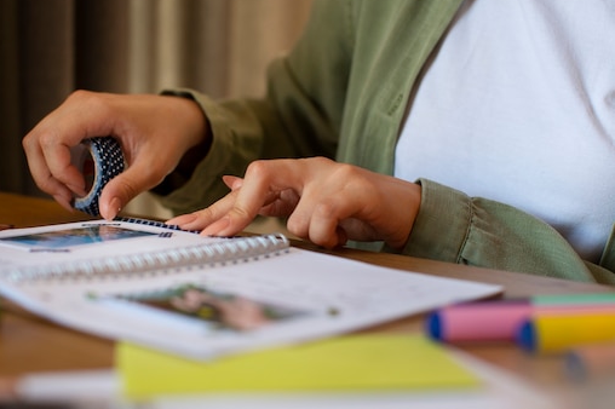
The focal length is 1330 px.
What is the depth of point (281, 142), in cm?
120.8
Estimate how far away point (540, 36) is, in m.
1.008
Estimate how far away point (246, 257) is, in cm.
75.6
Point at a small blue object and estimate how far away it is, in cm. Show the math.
Location: (97, 170)
Opposite edges: (86, 213), (105, 137)
Apparent span = sqrt((105 - 86)^2 + (213 - 137)^2) = 78 px
Physical span: about 5.6 cm
Distance = focal length * physical span / apparent span = 1330 * 5.6 / 78 = 95.5 cm
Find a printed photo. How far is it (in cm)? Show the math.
Location: (212, 307)
Opposite edges: (93, 298), (302, 315)
Apparent span = sqrt((302 - 93)^2 + (315 - 298)^2) = 210 px
Physical span: about 10.0 cm
Distance = focal length * physical span / apparent span = 1330 * 10.0 / 210 = 63.3 cm
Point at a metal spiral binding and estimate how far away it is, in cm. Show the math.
Location: (159, 260)
Opposite edges: (9, 277), (287, 243)
Apparent span = sqrt((287 - 9)^2 + (277 - 243)^2) = 280 px
Physical span: about 15.2 cm
Distance = focal length * physical span / apparent span = 1330 * 15.2 / 280 = 72.2 cm
